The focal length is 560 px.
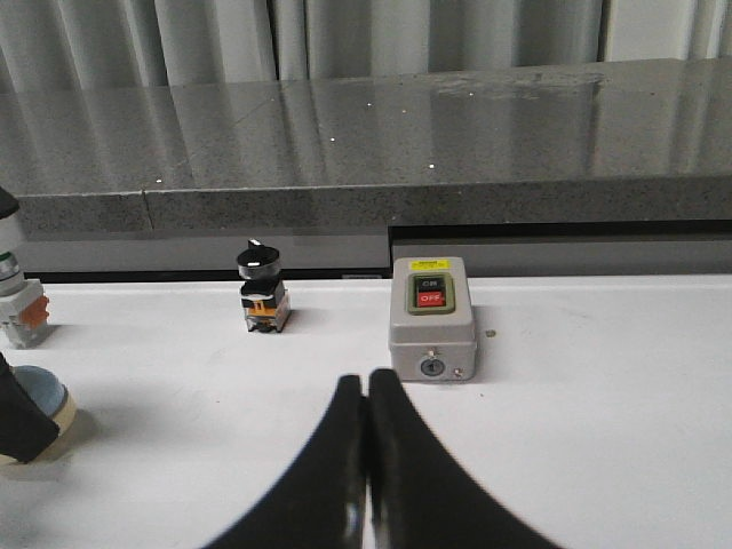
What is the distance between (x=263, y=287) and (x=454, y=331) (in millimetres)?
159

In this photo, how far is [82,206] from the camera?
1.723 ft

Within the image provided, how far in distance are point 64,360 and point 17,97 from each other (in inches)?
31.83

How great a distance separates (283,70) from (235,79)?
0.097 meters

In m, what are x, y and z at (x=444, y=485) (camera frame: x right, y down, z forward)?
(0.011, 0.029, 0.073)

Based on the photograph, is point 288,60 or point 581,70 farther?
point 288,60

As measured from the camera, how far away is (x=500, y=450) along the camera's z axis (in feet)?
1.107

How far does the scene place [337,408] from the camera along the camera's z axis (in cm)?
9.5

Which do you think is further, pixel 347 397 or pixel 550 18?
pixel 550 18

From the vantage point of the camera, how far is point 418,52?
104.2cm

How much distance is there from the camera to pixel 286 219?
0.509 m

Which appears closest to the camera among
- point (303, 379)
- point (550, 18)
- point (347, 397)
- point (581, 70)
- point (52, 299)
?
point (347, 397)

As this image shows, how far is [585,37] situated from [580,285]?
0.681 metres

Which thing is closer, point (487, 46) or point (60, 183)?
point (60, 183)

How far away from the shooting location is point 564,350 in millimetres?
417

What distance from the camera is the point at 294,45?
3.385 feet

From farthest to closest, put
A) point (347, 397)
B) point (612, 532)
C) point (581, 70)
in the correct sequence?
point (581, 70), point (612, 532), point (347, 397)

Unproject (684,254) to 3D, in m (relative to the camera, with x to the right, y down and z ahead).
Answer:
(0.282, -0.006, 0.498)

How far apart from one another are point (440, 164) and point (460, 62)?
63.3 centimetres

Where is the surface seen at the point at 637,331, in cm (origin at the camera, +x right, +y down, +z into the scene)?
(21.0, 5.3, 43.2)

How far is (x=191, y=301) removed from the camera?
523mm

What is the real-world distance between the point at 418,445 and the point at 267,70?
106.8 cm

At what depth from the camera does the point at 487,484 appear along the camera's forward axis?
316 mm
